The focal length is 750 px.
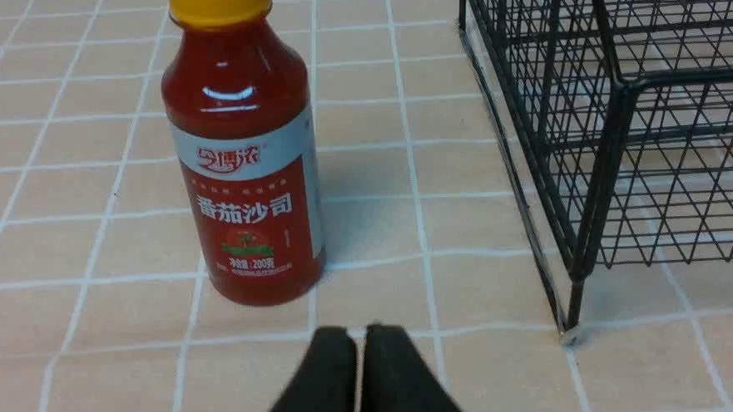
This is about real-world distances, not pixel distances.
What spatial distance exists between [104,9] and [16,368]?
11.63 inches

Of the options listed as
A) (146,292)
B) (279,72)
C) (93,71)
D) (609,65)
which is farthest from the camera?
(93,71)

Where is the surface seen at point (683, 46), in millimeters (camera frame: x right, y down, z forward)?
(181, -92, 436)

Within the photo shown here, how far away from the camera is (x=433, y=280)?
0.317 m

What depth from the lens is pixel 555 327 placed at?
29.8 centimetres

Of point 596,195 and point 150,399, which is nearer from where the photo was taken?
point 596,195

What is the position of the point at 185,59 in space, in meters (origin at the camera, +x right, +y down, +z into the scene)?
(-0.060, -0.049, 0.247)

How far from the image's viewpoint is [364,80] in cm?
43.3

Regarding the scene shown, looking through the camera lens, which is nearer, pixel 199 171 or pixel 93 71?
pixel 199 171

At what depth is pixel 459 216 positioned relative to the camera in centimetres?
34.6

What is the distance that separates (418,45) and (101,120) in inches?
7.54

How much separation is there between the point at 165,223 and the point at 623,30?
0.281 metres

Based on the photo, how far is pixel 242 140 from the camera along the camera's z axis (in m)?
0.251

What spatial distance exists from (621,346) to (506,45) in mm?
157

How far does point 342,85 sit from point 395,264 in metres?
0.143

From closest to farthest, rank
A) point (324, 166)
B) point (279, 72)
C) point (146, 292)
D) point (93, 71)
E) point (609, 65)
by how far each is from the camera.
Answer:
point (609, 65), point (279, 72), point (146, 292), point (324, 166), point (93, 71)

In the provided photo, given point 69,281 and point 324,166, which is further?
point 324,166

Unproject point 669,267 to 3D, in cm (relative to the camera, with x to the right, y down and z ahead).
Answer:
(12.6, 2.6, 31.9)

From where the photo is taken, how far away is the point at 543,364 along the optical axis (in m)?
0.286

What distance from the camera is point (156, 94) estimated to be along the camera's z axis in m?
0.428

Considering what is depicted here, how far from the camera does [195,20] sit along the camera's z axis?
9.14 inches

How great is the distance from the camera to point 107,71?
44.8 cm

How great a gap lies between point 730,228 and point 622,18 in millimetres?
180
